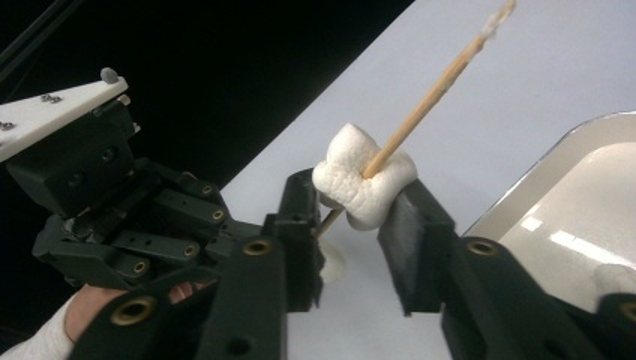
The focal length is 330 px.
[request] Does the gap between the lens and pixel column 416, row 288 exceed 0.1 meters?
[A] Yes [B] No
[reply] [B]
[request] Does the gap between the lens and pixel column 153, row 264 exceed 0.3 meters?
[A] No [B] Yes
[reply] [A]
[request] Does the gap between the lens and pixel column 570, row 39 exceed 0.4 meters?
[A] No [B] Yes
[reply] [A]
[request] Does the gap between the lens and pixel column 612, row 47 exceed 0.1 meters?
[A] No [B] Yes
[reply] [B]
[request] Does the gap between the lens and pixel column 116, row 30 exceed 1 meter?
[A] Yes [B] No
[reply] [B]
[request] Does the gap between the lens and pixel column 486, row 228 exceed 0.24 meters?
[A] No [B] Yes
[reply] [A]
